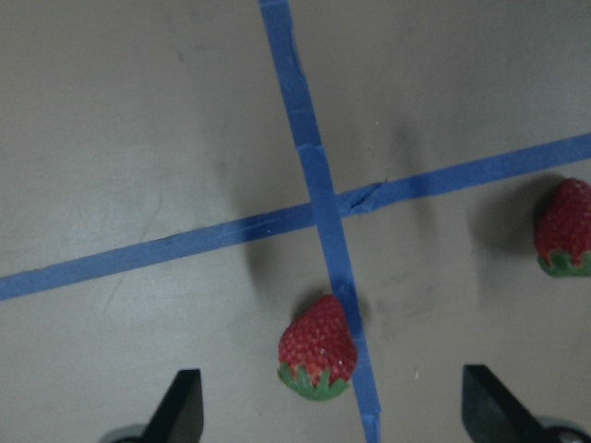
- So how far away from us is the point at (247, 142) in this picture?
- ~0.162 meters
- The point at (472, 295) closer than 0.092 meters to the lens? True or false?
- False
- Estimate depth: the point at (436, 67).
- ~0.156 meters
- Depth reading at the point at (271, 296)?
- ~0.182 meters
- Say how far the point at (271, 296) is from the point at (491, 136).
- ~0.108 meters
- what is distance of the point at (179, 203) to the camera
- ~0.169 meters
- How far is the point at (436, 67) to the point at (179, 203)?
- ~0.109 meters
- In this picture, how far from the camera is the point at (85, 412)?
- ~0.197 meters
